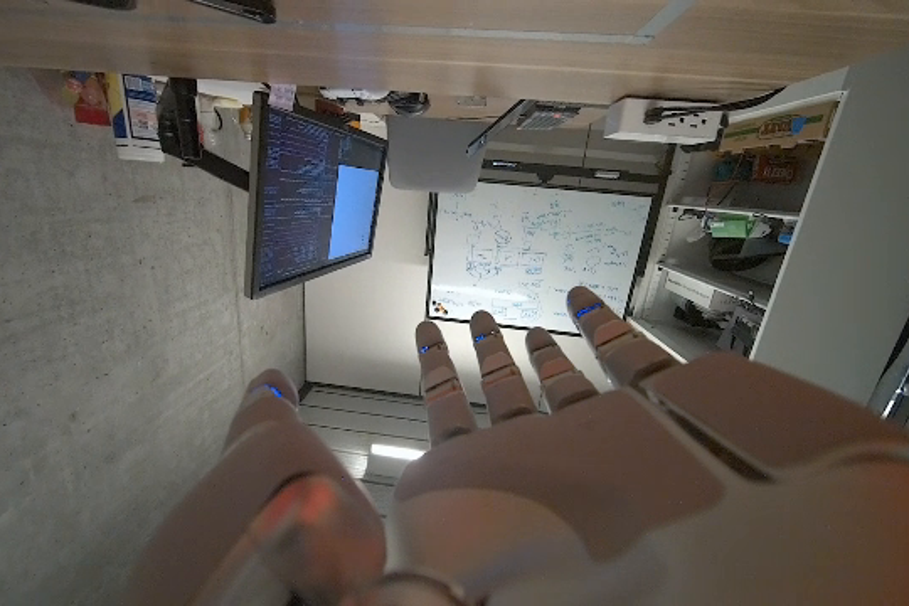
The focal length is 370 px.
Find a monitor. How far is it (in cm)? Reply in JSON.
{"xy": [318, 159], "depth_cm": 89.7}
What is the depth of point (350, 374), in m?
2.817
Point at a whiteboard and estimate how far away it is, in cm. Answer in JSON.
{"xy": [529, 241], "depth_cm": 212.4}
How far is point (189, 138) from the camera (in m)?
0.760
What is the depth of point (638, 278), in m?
2.122
